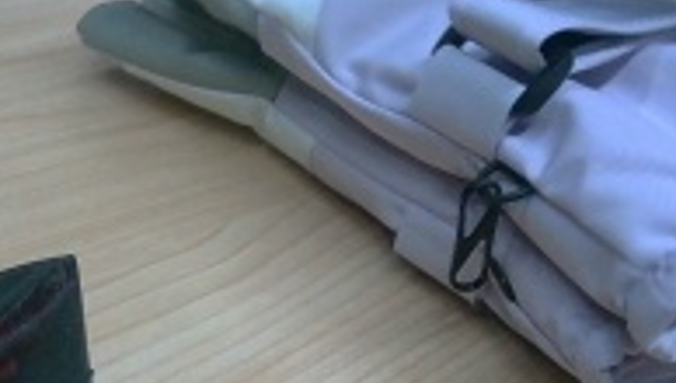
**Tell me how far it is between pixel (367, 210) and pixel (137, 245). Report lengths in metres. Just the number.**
0.06

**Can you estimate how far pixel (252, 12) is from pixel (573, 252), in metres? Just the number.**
0.11

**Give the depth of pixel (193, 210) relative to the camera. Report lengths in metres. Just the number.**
0.22

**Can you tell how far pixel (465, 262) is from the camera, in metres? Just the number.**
0.18

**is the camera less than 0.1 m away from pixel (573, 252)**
Nope.

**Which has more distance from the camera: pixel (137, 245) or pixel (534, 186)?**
pixel (137, 245)

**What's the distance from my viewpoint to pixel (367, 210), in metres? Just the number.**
0.21

